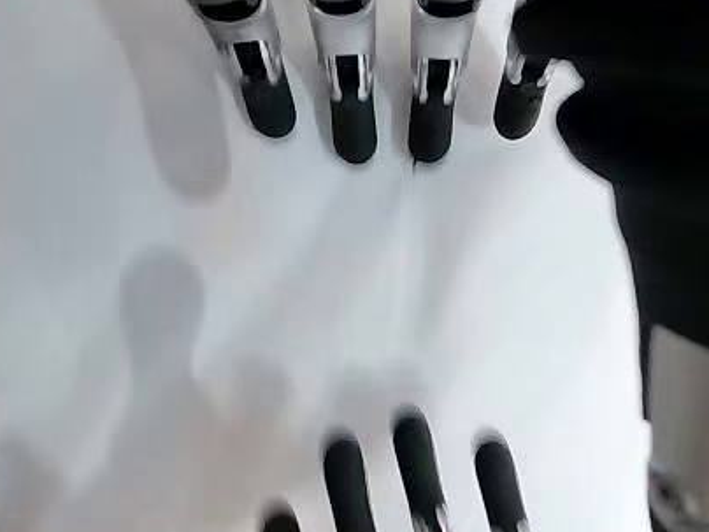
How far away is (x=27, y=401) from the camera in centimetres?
14.8

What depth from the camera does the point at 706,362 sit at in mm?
63

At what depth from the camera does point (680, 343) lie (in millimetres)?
65

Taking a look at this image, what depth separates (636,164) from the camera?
2.23 inches

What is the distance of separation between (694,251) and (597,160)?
1.4cm

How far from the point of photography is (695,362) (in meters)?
0.064

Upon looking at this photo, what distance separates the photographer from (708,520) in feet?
0.236

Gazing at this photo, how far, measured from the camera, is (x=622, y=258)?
0.599ft

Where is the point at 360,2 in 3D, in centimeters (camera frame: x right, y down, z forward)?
(0.1, -5.6, 11.7)

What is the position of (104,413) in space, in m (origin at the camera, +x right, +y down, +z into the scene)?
(-0.069, 0.041, 0.152)

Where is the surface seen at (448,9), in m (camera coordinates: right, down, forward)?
(0.020, -0.055, 0.118)

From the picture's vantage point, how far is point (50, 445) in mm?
149

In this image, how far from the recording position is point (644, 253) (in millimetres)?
63

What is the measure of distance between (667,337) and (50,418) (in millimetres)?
149

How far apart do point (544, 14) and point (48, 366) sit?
0.484 feet
